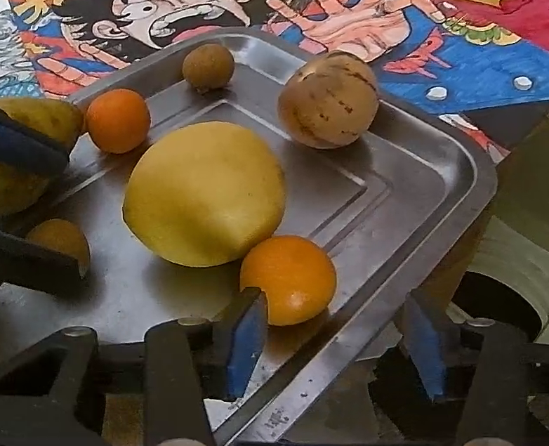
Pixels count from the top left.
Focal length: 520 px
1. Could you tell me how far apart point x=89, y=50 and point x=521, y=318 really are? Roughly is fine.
64 centimeters
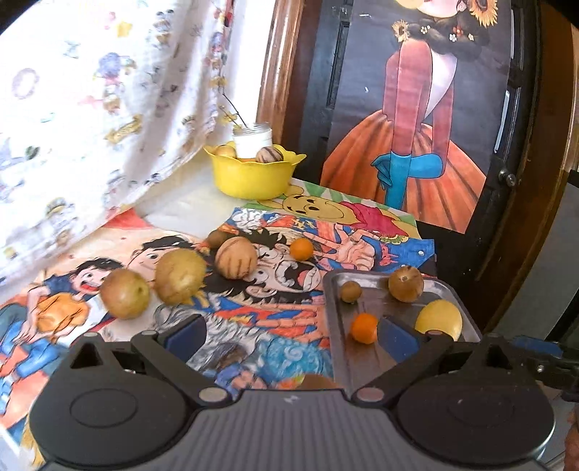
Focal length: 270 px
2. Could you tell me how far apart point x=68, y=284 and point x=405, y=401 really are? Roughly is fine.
36 centimeters
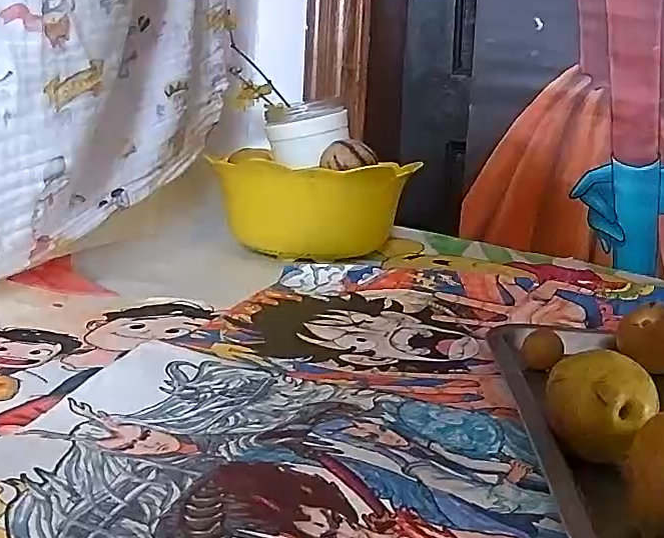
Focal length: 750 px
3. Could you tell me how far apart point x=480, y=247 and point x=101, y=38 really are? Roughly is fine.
49 centimeters
